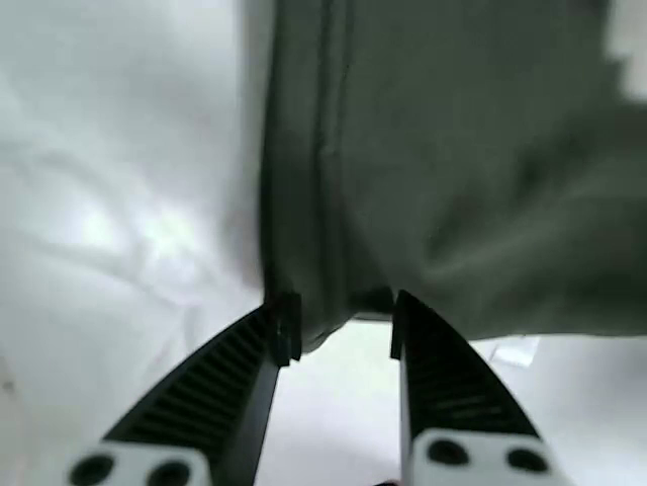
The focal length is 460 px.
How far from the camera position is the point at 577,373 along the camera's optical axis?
0.199 metres

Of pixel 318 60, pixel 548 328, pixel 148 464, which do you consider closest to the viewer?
pixel 148 464

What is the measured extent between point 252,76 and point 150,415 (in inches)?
3.72

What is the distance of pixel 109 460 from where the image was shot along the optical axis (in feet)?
0.243

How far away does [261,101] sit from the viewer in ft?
0.454

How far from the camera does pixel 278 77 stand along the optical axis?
0.130m

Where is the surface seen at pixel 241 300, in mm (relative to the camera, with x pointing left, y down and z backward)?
(27, 24, -173)

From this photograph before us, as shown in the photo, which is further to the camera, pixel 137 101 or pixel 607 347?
pixel 607 347

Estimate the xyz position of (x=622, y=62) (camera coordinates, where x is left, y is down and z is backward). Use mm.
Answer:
(-87, -49, -129)

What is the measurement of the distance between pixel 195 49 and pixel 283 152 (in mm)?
37

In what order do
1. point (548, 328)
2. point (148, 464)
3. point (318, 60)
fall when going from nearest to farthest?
point (148, 464) → point (318, 60) → point (548, 328)

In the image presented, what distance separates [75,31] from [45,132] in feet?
0.103

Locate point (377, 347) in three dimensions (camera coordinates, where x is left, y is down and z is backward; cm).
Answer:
(-2.6, 4.4, -18.4)

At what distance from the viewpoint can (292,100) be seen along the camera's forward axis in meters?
0.132

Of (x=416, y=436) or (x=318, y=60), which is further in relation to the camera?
(x=318, y=60)

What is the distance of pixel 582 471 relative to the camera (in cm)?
25.9

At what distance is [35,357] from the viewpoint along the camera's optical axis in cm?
17.4

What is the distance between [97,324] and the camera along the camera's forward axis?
0.165 meters

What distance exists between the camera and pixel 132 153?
14.4 cm

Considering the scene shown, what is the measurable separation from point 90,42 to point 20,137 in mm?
37
